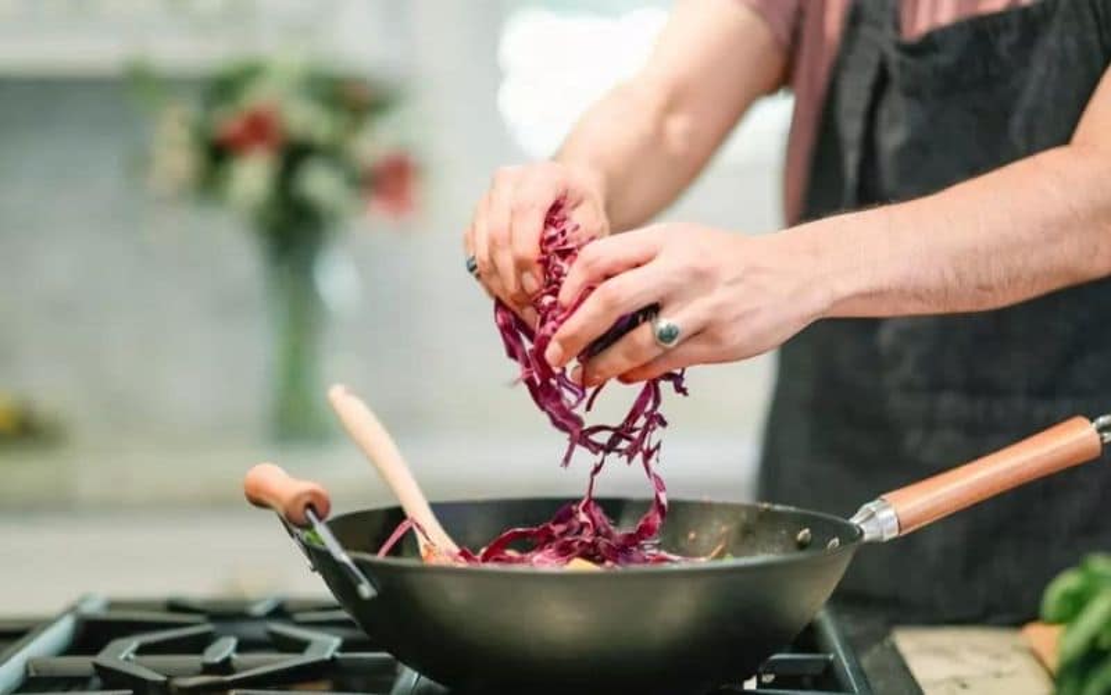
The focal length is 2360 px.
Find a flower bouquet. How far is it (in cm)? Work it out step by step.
Pixel: (286, 191)
Edges: (270, 60), (317, 438)
Apparent span = √((317 − 270)² + (438 − 60)²) = 381 px
Physical span ≈ 45.2 cm
Depth = focal length × physical span / apparent span = 2360 × 45.2 / 381 = 280.0 cm
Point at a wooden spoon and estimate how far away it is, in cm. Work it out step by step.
Pixel: (390, 469)
Edges: (336, 385), (447, 553)
Apparent span = √((447 − 336)² + (553 − 385)²) = 201 px
Physical span ≈ 13.4 cm
Depth = focal length × physical span / apparent span = 2360 × 13.4 / 201 = 157.3 cm
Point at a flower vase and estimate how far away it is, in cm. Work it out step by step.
Pixel: (296, 334)
Edges: (293, 231), (299, 439)
Apparent span = √((299 − 293)² + (439 − 231)²) = 208 px
Physical span ≈ 25.3 cm
Depth = focal length × physical span / apparent span = 2360 × 25.3 / 208 = 287.1 cm
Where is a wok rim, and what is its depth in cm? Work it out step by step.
Pixel: (633, 567)
Edges: (304, 542), (863, 538)
Apparent span = √((863 − 304)² + (542 − 538)²) = 559 px
Physical span ≈ 30.8 cm
Depth = focal length × physical span / apparent span = 2360 × 30.8 / 559 = 130.0 cm
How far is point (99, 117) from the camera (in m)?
3.051
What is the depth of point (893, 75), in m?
1.891
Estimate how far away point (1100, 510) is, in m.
1.802
